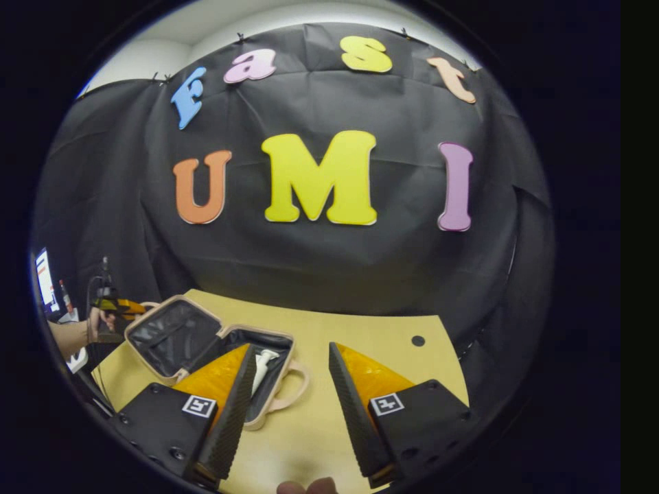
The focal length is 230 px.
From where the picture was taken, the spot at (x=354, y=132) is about 631 mm away.
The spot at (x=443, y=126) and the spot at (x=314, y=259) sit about 705 mm from each other.
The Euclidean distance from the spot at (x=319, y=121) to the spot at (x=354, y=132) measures 119 mm.
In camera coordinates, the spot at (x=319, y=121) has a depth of 636 mm.
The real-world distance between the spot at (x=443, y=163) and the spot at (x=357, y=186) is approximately 305 mm.
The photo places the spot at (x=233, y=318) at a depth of 748 mm.
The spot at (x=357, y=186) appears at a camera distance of 680 mm.
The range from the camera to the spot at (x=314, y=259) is 771 mm.
